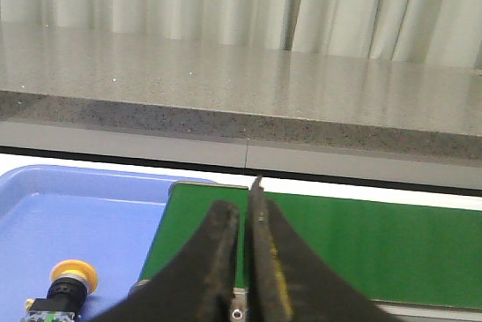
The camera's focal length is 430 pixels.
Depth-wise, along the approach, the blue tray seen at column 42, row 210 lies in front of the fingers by 337 mm.
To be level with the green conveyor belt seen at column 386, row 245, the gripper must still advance 213 mm.
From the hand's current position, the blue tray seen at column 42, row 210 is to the left.
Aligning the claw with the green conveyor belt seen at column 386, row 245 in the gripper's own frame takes 123 mm to the right and 150 mm down.
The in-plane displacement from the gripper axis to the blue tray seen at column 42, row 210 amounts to 224 mm to the left and 187 mm down.
